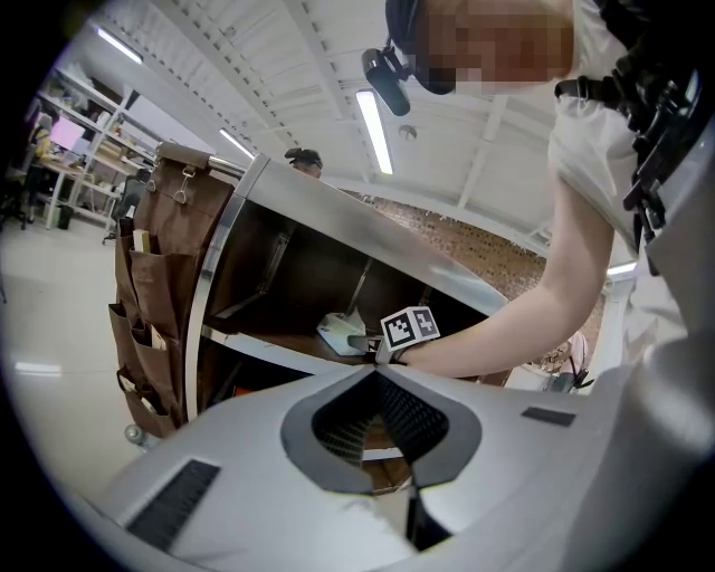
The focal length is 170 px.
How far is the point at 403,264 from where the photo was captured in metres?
0.307

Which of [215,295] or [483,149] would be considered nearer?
[215,295]

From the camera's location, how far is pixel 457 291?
354 millimetres

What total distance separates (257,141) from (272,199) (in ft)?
13.085

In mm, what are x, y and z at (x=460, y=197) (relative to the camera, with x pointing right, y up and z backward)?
(1389, 1249, -2065)

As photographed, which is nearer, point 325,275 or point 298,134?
point 325,275

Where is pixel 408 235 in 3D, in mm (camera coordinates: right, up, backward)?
(82, 91, -299)

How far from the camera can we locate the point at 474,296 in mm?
374

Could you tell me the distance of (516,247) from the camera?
2.006 metres

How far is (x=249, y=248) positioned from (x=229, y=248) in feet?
0.352

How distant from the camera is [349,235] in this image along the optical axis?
26.9 centimetres

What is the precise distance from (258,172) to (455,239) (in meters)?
2.598

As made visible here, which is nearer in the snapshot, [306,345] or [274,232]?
[306,345]

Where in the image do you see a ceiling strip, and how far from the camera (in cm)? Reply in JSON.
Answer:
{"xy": [374, 129], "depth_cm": 133.7}

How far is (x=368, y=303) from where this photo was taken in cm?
71.8

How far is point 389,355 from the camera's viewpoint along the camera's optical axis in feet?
0.973

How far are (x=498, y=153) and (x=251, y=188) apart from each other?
2256 millimetres

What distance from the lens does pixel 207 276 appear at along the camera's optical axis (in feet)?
0.707
